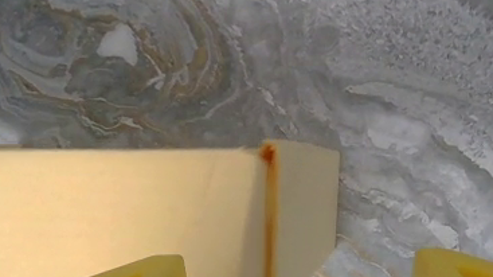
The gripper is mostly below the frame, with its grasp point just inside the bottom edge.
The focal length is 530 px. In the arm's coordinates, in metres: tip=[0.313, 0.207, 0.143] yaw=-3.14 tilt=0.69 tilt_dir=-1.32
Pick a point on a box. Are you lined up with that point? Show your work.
Box: at (65, 218)
Going straight down, the gripper lands at: (360, 231)
Offset right in the picture ≈ -0.059 m
Offset up in the picture ≈ 0.009 m
Picture right, in the arm's axes = (cos(yaw), sin(yaw)) = (cos(-3.14), sin(-3.14)) = (-1.000, -0.002)
Picture up, in the arm's axes = (-sin(yaw), cos(yaw)) = (0.002, -1.000)
Move = offset right × picture right + offset up × picture up = -0.059 × (-1.000, -0.002) + 0.009 × (0.002, -1.000) = (0.059, -0.009) m
Goal = tip + move = (0.313, 0.207) + (0.059, -0.009) = (0.372, 0.198) m
Length of the move = √(0.059² + (-0.009)²) = 0.060 m
Lined up (within 0.02 m)? 0.060 ≥ 0.02, so no
